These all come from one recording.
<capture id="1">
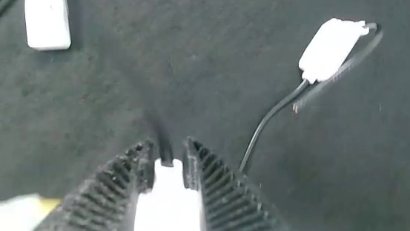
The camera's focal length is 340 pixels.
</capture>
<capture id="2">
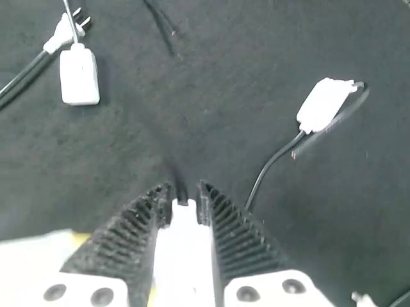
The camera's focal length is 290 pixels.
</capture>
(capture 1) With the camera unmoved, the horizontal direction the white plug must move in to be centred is left.
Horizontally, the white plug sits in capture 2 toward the right.
